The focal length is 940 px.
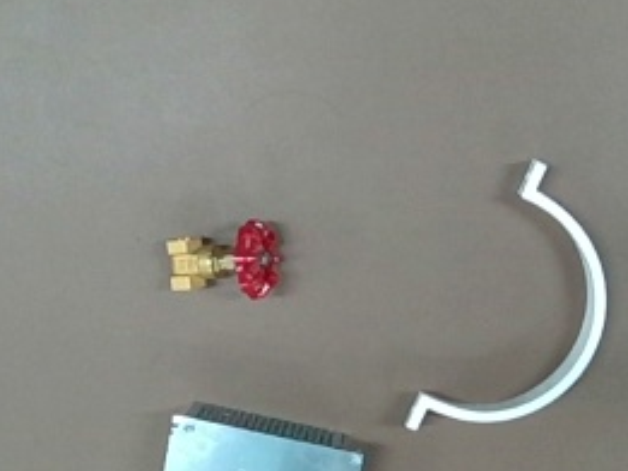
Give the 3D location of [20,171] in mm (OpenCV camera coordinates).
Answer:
(-201, -43, 651)

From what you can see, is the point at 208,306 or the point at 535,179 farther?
the point at 208,306

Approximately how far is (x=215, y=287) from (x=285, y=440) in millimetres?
116

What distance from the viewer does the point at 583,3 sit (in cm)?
60.9

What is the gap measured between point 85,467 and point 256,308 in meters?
0.17

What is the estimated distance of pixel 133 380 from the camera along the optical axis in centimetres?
65.9

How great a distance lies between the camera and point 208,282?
2.072 ft

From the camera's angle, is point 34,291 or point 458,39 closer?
point 458,39

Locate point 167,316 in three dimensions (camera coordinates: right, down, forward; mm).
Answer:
(-102, 57, 653)

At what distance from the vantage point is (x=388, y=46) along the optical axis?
622 millimetres

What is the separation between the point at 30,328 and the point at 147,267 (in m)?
0.10

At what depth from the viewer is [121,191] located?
2.121 feet

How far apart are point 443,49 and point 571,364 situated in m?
0.23

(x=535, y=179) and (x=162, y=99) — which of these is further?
(x=162, y=99)

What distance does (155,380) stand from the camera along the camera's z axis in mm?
658

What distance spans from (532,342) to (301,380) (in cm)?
16.2

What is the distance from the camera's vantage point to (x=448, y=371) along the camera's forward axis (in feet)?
2.10

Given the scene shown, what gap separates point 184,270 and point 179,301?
0.115ft

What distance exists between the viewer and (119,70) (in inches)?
25.13

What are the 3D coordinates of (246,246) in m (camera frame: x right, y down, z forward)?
(-0.043, 0.007, 0.601)

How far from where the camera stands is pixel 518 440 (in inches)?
25.20
